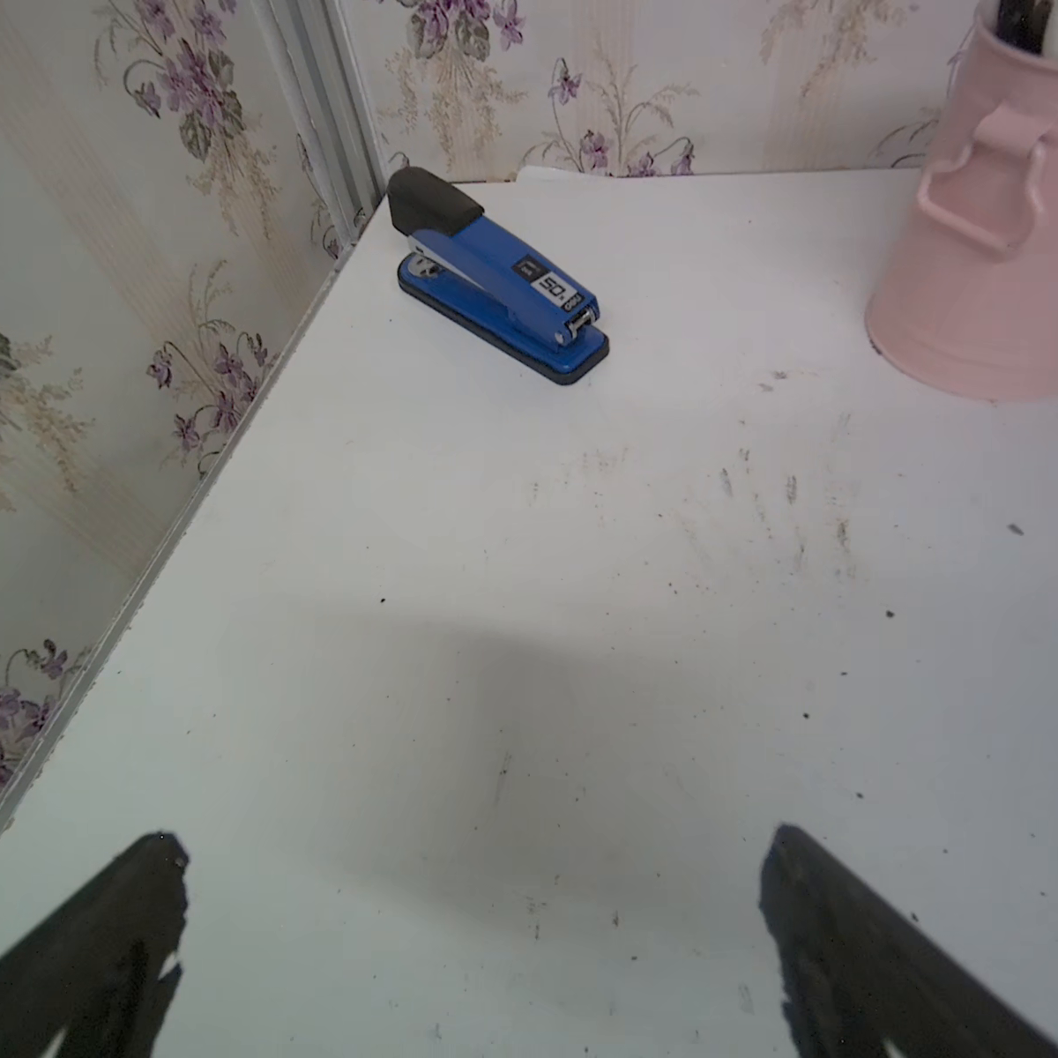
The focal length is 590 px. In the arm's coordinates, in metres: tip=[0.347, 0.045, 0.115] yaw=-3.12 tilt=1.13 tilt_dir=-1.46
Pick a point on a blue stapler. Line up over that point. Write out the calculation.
Blue stapler: pixel (498, 274)
Spot straight below the gripper: (539, 926)
Gap right in the image ~ 0.002 m
Gap up in the image ~ 0.249 m
Image right, in the arm's axes = (cos(yaw), sin(yaw)) = (cos(-3.12), sin(-3.12)) = (-1.000, -0.022)
Image up, in the arm's axes = (-sin(yaw), cos(yaw)) = (0.022, -1.000)
Move = gap right * image right + gap up * image up = 0.002 * (-1.000, -0.022) + 0.249 * (0.022, -1.000) = (0.003, -0.249) m
Goal = tip + move = (0.347, 0.045) + (0.003, -0.249) = (0.350, -0.204) m
Distance to move = sqrt(0.003**2 + (-0.249)**2) = 0.249 m
Lined up to begin with (within 0.02 m)? 0.249 >= 0.02, so no
